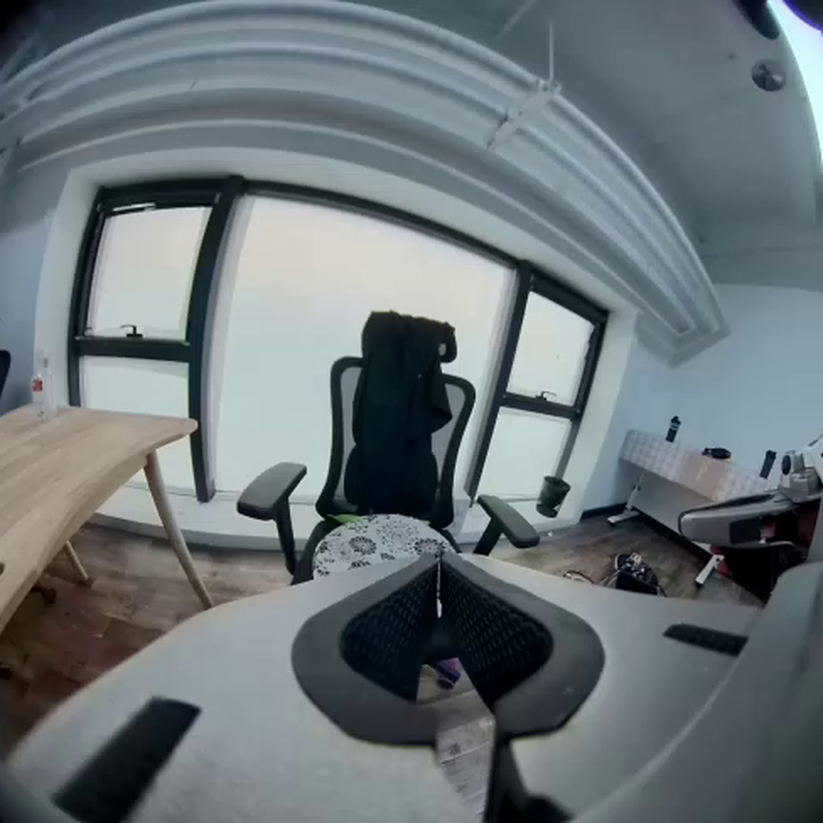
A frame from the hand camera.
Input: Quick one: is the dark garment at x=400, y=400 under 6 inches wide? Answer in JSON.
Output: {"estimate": false}
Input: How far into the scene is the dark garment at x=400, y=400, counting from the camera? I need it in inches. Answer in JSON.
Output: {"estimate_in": 33.5}
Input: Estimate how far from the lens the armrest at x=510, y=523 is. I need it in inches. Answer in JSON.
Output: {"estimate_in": 22.9}
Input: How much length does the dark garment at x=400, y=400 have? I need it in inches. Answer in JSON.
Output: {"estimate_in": 28.2}
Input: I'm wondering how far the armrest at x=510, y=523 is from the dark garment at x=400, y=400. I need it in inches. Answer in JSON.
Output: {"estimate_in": 20.2}
